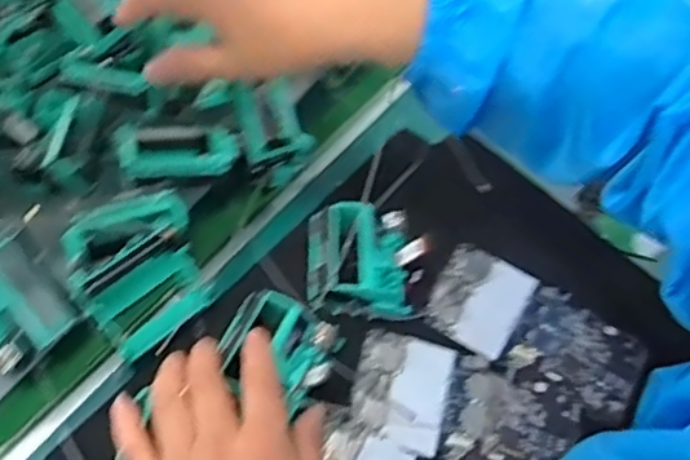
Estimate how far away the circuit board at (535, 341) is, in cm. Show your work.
Edge pixels: (446, 360), (646, 360)
Physical span ≈ 12.6 cm
Apparent span = 646 - 446 = 200 px
Focal length ≈ 730 px
Depth = focal length × physical span / apparent span = 730 × 12.6 / 200 = 46.0 cm
